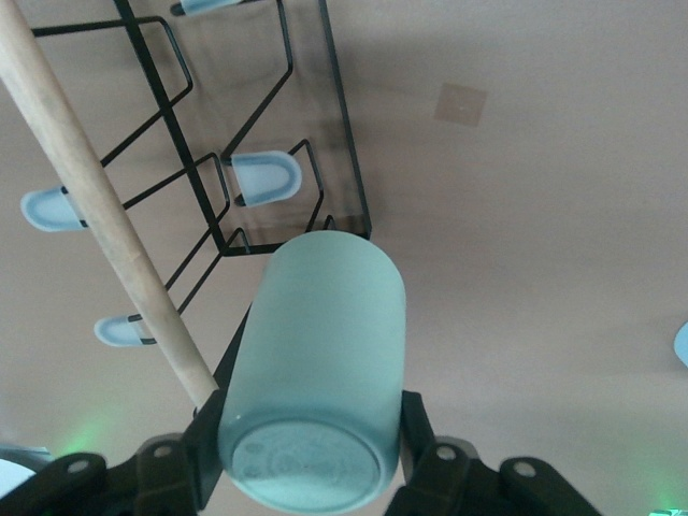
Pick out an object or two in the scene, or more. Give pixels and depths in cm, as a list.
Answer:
- cup (324, 334): 13.7 cm
- pegs (266, 177): 15.8 cm

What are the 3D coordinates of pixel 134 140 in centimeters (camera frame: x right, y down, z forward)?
(-16.3, -9.2, 31.8)

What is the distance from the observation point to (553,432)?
1.437ft

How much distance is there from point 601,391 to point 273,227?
0.35m

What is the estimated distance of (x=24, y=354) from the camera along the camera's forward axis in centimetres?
48.7

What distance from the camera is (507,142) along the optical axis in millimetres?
282

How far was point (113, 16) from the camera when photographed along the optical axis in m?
0.27

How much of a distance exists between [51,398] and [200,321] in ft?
0.94

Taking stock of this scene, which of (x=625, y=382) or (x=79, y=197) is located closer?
(x=79, y=197)

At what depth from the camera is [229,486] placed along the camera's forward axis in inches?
21.98

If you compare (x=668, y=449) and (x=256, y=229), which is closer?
(x=256, y=229)

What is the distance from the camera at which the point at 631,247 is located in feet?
1.02

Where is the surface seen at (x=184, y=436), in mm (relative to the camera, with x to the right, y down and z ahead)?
(-48, 52, 122)

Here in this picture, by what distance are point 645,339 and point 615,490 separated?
240mm

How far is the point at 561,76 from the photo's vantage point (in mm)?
257

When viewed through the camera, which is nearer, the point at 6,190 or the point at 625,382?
the point at 6,190

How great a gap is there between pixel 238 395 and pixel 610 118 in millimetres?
279

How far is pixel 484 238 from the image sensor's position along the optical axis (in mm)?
324
